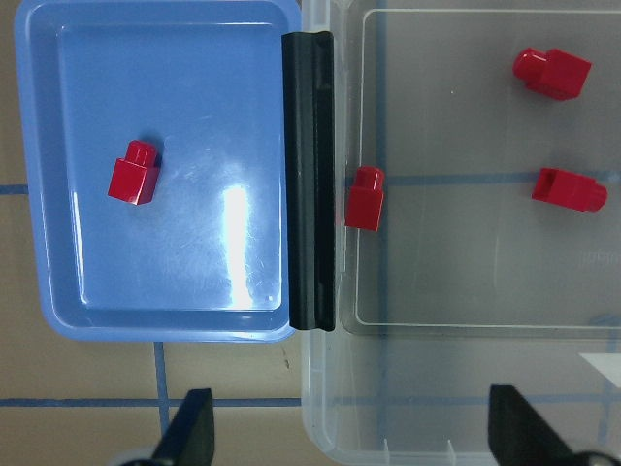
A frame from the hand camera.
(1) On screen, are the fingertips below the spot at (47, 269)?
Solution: Yes
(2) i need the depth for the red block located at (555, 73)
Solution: About 387mm
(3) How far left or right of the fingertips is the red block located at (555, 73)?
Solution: Right by 195mm
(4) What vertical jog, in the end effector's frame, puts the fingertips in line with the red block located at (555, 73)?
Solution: Up by 170mm
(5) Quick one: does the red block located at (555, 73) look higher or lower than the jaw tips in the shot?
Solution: Higher
